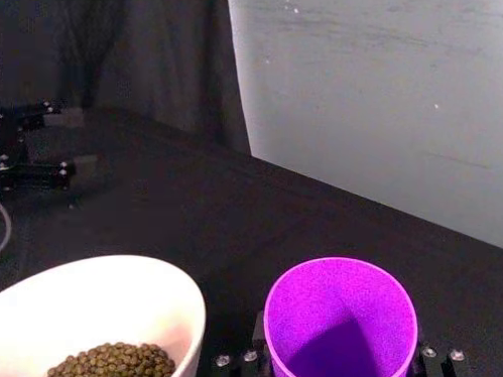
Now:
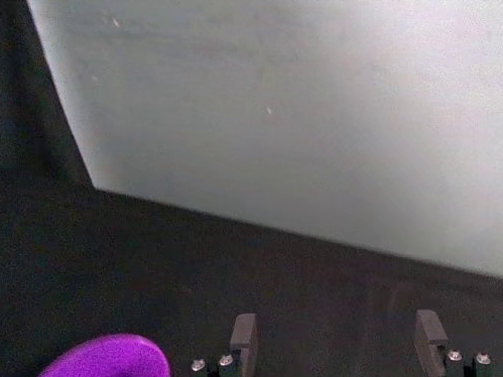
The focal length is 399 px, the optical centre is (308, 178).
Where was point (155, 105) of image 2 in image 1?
[320, 91]
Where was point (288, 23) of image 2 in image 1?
[476, 13]
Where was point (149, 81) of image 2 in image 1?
[318, 67]
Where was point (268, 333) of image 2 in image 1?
[447, 333]
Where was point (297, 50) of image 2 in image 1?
[482, 43]
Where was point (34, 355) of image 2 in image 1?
[223, 299]
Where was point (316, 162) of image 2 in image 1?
[480, 166]
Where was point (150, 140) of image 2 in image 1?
[309, 124]
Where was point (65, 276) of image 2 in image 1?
[246, 235]
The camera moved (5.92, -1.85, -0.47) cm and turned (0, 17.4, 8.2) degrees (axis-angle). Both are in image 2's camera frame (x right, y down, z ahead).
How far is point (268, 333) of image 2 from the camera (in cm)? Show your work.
In image 1: (447, 333)
Lens distortion: small
With the camera's turn undone = (447, 333) rotated by (0, -17.4, -8.2) degrees = (340, 312)
Disparity in x = 340 − 268 = 72 px
Pixels from centre = 340 − 308 = 32 px
Depth = (focal length × move right − pixels from centre × move ahead) ÷ disparity = (399 × 5.92 − 32 × (-0.47)) ÷ 72 = (2362.08 − (-15.04)) ÷ 72 = 2377.12 ÷ 72 = 33.0 cm
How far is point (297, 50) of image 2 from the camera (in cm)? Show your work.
In image 1: (482, 43)
Lens distortion: small
With the camera's turn undone = (482, 43) rotated by (0, -17.4, -8.2) degrees = (333, 39)
Disparity in x = 333 − 297 = 36 px
Pixels from centre = 333 − 308 = 25 px
Depth = (focal length × move right − pixels from centre × move ahead) ÷ disparity = (399 × 5.92 − 25 × (-0.47)) ÷ 36 = (2362.08 − (-11.75)) ÷ 36 = 2373.83 ÷ 36 = 65.9 cm
